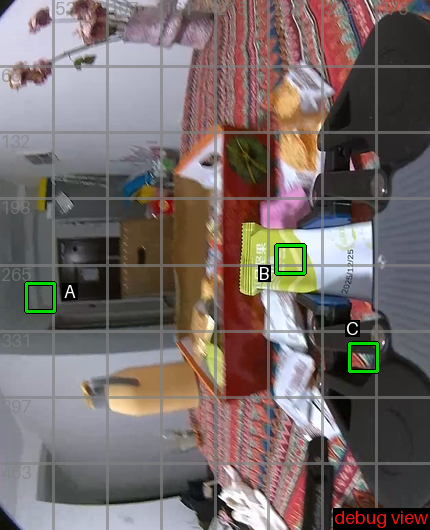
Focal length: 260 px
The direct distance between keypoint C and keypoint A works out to 203.2 inches.
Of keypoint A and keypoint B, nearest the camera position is keypoint B.
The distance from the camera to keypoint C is 6.7 inches.
